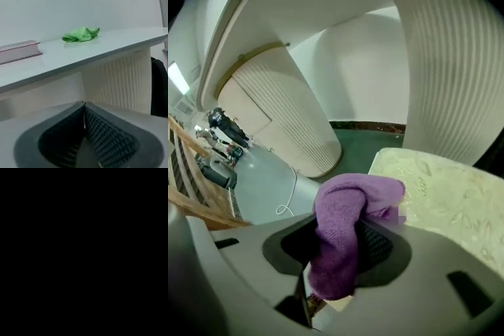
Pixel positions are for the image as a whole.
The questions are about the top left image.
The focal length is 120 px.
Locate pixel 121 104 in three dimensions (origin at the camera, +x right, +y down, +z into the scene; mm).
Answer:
(127, 73, 429)

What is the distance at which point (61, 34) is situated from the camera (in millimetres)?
631

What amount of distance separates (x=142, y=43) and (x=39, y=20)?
20.96 inches

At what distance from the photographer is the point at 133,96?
1.396 feet

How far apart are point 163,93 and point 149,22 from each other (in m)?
0.604

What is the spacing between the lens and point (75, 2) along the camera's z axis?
0.591 meters

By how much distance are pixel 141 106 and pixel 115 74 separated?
23.1 cm

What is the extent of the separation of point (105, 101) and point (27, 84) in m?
0.300

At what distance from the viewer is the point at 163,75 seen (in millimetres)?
777

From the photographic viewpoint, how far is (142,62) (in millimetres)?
371

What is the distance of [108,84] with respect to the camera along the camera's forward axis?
15.22 inches

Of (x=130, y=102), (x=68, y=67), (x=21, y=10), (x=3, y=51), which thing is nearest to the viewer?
(x=68, y=67)

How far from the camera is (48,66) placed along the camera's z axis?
0.194 m

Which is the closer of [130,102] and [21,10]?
[130,102]

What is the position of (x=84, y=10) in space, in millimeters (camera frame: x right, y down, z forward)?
(6, -426, 632)

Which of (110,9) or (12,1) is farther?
(110,9)

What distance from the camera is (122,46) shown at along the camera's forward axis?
229 millimetres
